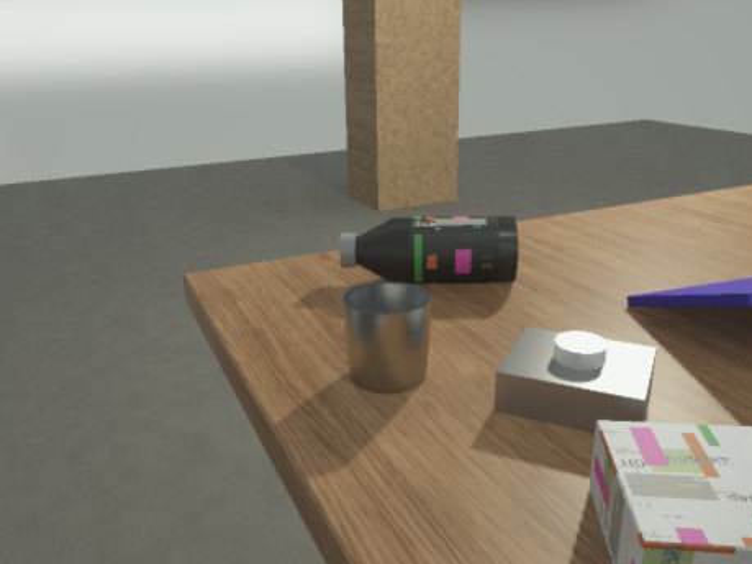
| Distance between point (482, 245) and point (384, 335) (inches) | 7.5 inches |
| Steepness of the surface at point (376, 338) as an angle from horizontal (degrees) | 88 degrees |
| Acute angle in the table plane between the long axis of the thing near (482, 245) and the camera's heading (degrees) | 88 degrees |
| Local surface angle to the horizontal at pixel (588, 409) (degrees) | 90 degrees |
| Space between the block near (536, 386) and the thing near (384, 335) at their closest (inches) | 1.9 inches |
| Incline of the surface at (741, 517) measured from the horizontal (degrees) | 0 degrees |
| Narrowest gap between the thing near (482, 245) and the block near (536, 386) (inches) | 5.0 inches |
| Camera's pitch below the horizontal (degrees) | 21 degrees |
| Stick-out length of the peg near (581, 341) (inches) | 0.4 inches |
